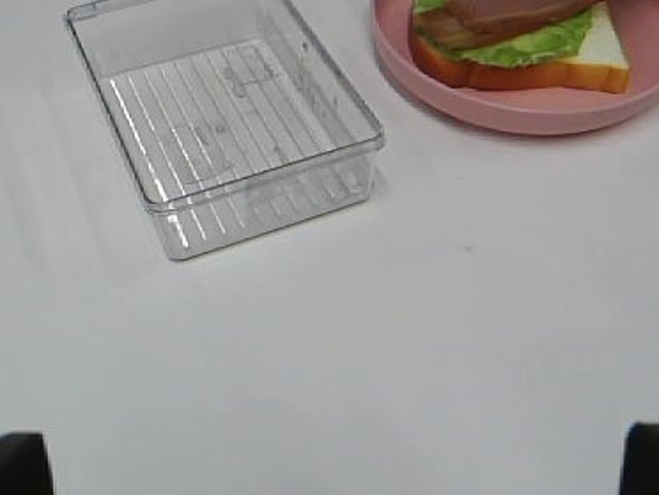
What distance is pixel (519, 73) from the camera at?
~21.5 inches
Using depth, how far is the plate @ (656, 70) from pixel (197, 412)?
~14.2 inches
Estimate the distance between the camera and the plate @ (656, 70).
~22.0 inches
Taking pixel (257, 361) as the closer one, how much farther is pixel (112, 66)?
~5.8 inches
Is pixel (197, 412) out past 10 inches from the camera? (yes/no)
yes
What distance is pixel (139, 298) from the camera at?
~17.9 inches
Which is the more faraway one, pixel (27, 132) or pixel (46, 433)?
pixel (27, 132)
